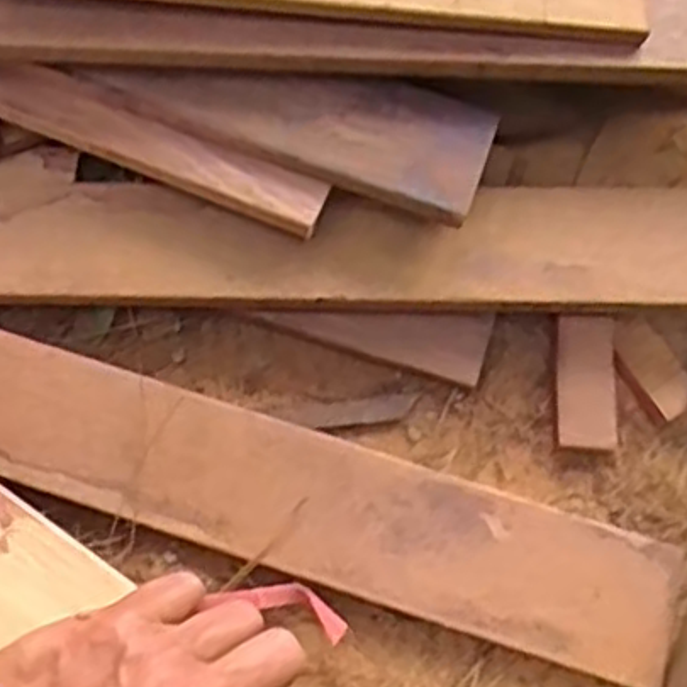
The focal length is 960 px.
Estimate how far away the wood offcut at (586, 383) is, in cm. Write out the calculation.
Edge pixels: (586, 316), (586, 450)
True size ≈ 6.4 cm
Apparent size = 450 - 316 = 134 px
Distance from the camera = focal length * true size / apparent size = 960 * 6.4 / 134 = 45.9 cm
